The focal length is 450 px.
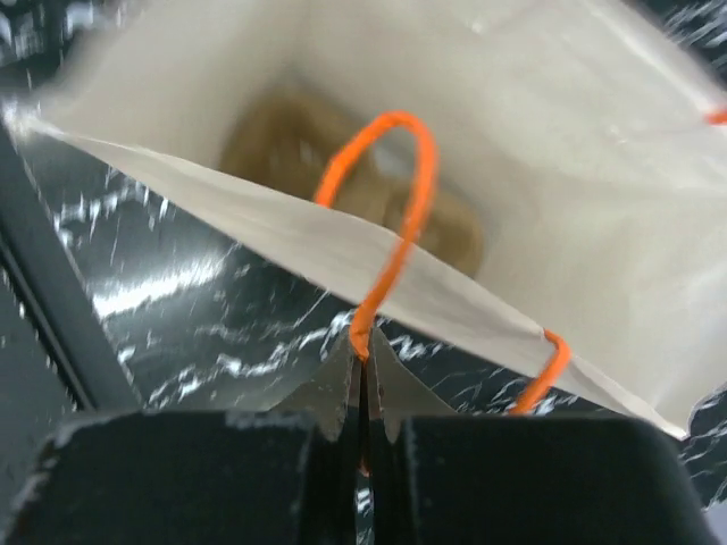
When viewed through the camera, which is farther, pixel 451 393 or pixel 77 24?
pixel 451 393

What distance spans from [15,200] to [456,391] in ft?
1.330

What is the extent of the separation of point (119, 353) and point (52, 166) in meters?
0.150

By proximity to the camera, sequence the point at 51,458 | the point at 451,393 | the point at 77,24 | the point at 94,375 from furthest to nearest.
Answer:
the point at 451,393, the point at 94,375, the point at 77,24, the point at 51,458

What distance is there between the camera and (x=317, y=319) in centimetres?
39.6

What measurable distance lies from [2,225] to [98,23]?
16.2cm

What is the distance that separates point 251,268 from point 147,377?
12.3cm

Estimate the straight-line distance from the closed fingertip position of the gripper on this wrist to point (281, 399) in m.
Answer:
0.274

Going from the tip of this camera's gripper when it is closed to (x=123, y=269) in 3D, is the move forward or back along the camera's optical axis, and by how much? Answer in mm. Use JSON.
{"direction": "forward", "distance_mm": 197}

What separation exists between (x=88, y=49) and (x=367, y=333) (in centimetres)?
33.0

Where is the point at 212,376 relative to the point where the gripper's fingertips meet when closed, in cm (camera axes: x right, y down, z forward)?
(-13.0, 6.5, 22.8)

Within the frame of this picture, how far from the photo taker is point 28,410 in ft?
1.110

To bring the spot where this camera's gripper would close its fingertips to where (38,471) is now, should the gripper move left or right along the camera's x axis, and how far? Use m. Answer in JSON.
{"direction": "left", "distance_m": 0.022}

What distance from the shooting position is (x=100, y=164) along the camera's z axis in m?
0.331

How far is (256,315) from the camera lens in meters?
0.380

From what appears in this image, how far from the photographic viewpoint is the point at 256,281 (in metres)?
0.376

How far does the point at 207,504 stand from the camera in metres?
0.030

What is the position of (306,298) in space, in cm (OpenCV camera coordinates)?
(-5.4, 1.8, 39.0)

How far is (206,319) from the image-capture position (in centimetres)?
36.9

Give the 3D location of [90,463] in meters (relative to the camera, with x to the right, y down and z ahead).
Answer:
(-0.020, 0.013, 0.032)

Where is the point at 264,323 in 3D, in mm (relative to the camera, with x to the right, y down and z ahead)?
(-89, 39, 383)

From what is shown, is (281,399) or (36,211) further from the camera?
(281,399)

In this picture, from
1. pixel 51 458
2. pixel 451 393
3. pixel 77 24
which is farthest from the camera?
pixel 451 393

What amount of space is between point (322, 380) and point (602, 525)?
7.1 centimetres

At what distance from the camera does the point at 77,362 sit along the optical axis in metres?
0.348

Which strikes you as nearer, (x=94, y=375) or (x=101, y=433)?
(x=101, y=433)

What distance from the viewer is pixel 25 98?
31.3cm
